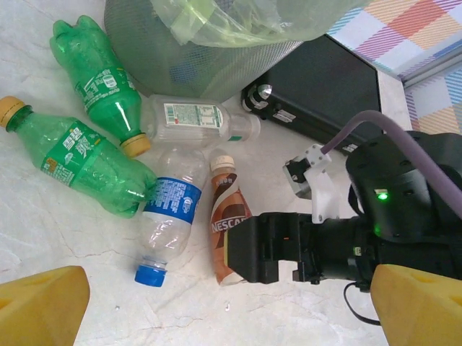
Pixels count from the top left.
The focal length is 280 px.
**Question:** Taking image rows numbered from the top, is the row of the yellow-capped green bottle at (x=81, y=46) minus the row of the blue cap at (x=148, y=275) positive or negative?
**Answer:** negative

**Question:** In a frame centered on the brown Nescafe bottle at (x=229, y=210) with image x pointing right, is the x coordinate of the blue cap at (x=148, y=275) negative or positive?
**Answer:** negative

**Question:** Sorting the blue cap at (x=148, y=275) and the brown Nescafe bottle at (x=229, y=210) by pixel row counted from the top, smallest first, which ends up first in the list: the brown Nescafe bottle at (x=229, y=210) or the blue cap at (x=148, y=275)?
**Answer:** the brown Nescafe bottle

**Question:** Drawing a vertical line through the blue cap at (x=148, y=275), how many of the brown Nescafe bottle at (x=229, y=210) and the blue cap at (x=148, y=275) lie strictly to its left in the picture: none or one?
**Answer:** none

